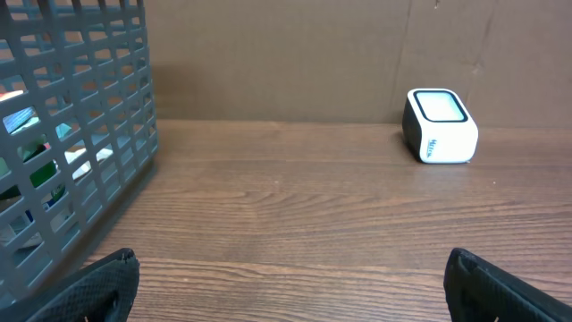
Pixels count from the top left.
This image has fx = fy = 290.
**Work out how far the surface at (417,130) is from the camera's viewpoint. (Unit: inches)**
roughly 18.5 in

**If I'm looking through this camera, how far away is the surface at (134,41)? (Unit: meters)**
roughly 0.334 m

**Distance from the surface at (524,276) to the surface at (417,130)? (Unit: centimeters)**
roughly 24.9 cm

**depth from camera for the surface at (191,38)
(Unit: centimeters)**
roughly 57.0 cm

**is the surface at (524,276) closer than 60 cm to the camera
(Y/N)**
Y

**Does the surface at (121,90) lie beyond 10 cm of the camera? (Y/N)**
Y

